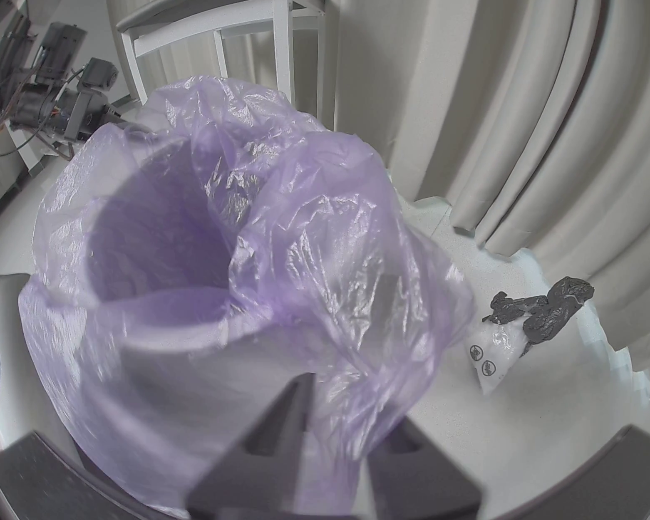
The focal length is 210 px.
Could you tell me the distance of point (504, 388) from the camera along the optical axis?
0.255 meters

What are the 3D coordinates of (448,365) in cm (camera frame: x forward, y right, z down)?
(28.7, 19.3, 16.4)

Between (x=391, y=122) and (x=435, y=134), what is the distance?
0.468 ft

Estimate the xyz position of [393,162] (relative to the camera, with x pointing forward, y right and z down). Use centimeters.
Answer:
(50.1, 17.0, -24.7)

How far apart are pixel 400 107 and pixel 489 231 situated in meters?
0.324

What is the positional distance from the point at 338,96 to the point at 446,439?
0.645 metres

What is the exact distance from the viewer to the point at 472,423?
0.760 feet

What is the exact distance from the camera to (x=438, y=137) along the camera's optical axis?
327mm

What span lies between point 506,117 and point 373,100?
268 mm

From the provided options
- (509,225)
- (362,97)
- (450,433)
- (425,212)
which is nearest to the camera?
(450,433)

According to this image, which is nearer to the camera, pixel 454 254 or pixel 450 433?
pixel 450 433

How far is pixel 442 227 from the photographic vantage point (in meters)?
0.445

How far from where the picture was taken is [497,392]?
25.3cm

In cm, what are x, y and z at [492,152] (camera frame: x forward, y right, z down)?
(27.7, 27.8, -18.0)

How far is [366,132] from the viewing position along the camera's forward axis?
455 millimetres

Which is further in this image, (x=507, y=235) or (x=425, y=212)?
(x=425, y=212)

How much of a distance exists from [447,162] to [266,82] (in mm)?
685

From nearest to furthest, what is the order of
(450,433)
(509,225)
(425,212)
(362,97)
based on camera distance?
(450,433)
(509,225)
(362,97)
(425,212)

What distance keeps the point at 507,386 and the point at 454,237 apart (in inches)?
12.37

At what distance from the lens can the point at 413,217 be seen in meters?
0.461

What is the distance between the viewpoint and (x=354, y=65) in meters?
0.336

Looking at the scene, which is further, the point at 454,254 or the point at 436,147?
the point at 454,254

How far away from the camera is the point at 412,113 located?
0.376 metres
